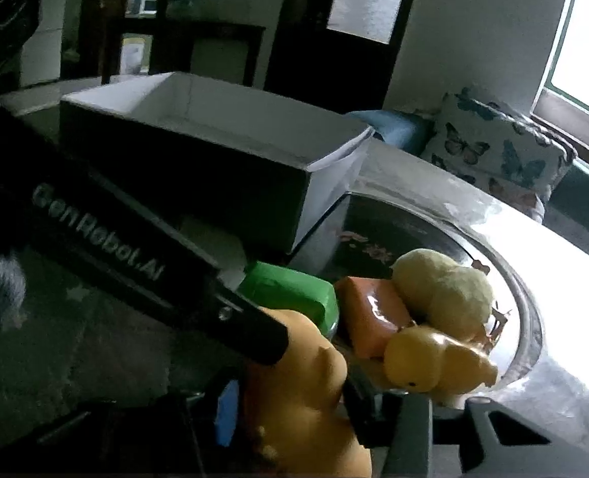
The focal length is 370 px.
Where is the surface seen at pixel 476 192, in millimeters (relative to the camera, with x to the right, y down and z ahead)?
(281, -78, 541)

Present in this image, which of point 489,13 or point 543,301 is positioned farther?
point 489,13

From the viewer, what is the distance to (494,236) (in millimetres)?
425

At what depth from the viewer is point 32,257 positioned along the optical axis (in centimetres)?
22.3

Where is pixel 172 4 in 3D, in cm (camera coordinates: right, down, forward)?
(-84.1, -168.7, 221.4)

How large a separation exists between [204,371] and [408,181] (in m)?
0.40

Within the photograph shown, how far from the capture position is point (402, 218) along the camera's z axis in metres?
0.40

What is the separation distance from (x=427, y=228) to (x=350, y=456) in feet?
1.02

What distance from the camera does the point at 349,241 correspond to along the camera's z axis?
0.33 meters

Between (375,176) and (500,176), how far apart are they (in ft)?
3.99

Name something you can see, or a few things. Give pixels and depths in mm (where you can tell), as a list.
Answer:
- white open box (212, 136)
- yellow duck (430, 357): 186 mm

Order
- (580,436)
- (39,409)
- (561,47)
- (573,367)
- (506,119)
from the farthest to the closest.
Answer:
(561,47)
(506,119)
(573,367)
(580,436)
(39,409)

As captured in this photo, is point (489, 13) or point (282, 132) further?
point (489, 13)

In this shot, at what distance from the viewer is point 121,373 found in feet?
0.56

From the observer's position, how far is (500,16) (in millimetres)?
1480

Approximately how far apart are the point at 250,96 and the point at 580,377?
454 mm

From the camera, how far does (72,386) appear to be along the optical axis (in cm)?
15.5

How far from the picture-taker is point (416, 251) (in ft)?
0.85
